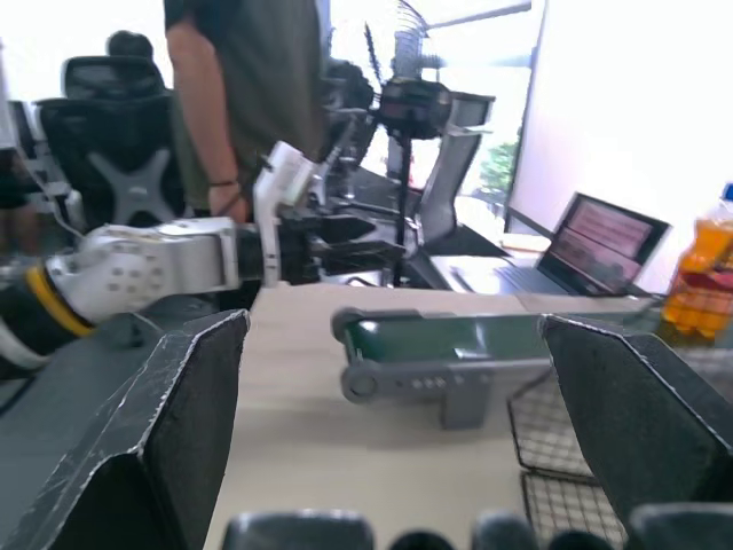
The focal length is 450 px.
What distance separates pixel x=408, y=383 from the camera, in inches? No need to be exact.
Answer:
15
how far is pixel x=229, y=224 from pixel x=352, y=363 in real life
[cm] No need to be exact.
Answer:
15
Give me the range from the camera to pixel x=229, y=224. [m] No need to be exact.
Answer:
0.38
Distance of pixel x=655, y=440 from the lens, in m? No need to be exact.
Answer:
0.07
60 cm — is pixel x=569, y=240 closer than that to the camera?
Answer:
No
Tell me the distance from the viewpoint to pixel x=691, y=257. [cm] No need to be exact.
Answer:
53
